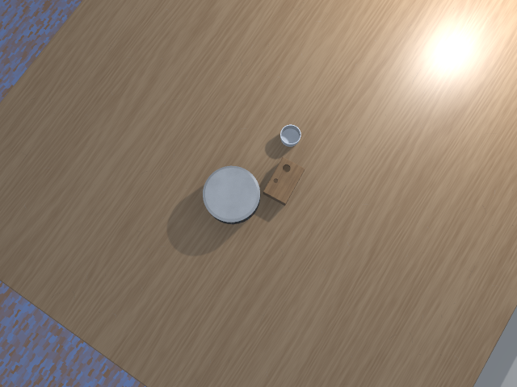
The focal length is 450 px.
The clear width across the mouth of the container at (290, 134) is 30 mm.
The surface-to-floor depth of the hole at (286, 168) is 5 mm.
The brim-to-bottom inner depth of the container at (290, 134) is 14 mm.
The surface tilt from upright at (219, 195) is 90°.
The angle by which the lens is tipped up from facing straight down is 11°.
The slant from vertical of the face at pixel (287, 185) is 90°.
